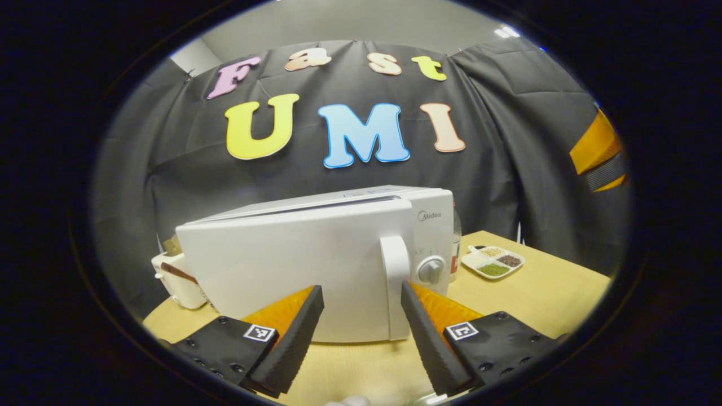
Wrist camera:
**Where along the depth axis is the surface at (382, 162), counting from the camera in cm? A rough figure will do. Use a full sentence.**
The scene depth at the surface at (382, 162) is 71 centimeters.

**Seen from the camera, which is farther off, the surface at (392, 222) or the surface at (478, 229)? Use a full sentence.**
Comparing how far the surface at (392, 222) and the surface at (478, 229) are from the camera, the farther is the surface at (478, 229).

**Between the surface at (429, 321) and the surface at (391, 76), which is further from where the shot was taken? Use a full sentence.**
Comparing the surface at (391, 76) with the surface at (429, 321), the object at greater depth is the surface at (391, 76).

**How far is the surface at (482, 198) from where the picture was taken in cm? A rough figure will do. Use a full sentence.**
The scene depth at the surface at (482, 198) is 73 centimeters.

